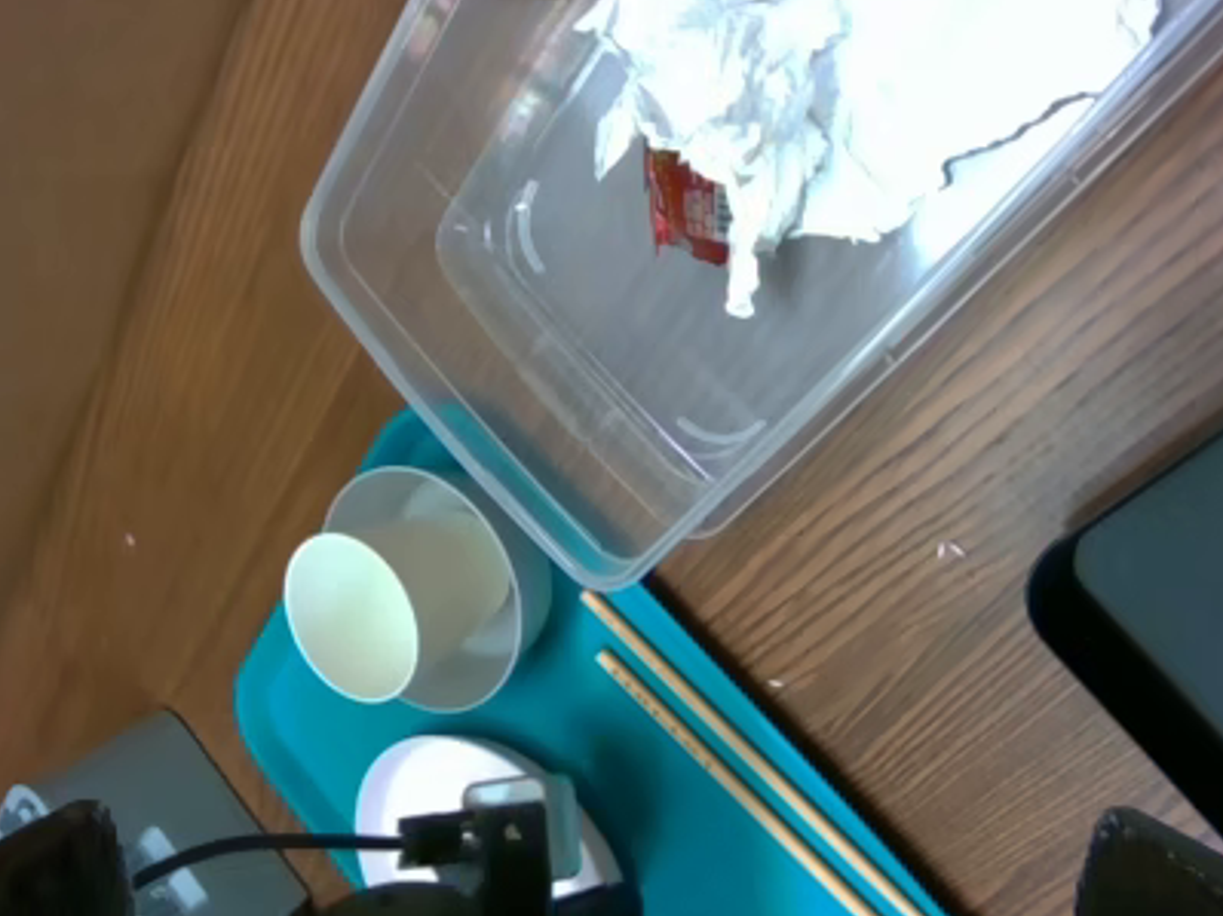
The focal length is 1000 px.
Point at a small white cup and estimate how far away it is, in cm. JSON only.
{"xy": [400, 589], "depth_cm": 41.0}
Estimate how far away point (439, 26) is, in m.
0.329
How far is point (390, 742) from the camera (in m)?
0.574
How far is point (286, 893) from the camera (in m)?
0.653
